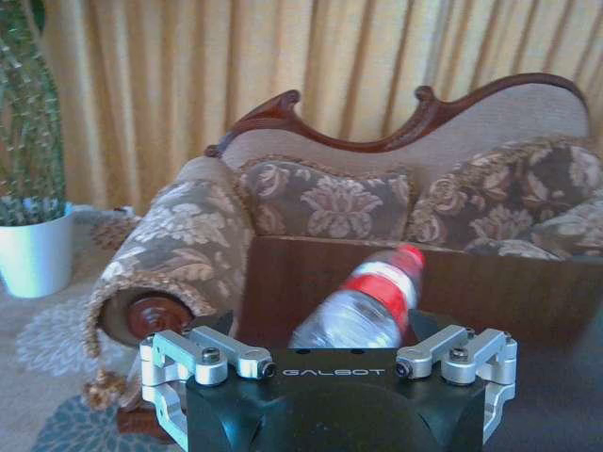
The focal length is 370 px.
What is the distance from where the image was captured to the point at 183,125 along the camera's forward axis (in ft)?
6.711

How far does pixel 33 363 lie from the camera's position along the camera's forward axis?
125.2cm

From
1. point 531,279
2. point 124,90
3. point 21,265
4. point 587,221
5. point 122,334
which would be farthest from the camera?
point 124,90

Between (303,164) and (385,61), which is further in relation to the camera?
(385,61)

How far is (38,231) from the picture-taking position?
1422 millimetres

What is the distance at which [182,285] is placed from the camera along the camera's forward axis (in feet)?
2.469

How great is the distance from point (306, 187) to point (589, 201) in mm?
1069

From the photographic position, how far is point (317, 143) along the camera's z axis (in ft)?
5.159

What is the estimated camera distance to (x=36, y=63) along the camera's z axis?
4.224ft

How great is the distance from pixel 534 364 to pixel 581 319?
0.123 meters

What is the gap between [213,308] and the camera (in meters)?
0.786

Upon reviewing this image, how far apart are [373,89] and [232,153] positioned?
3.140 feet

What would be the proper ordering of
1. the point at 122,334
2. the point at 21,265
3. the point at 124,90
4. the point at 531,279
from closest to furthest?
the point at 531,279, the point at 122,334, the point at 21,265, the point at 124,90

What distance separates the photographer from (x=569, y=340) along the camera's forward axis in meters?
0.354

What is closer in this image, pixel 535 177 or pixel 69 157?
pixel 535 177

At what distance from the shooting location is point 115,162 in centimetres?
207.8

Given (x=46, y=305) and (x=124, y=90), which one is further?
(x=124, y=90)

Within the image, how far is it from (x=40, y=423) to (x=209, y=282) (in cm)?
76.2

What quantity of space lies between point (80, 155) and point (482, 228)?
2.058 m

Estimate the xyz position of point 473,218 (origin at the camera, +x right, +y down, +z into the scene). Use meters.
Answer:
(0.656, -0.045, 1.425)

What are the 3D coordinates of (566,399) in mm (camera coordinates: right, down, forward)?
(205, 132, 286)

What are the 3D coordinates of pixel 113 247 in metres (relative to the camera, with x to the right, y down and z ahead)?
(-0.990, 0.087, 1.935)

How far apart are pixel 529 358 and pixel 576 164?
144.2 cm
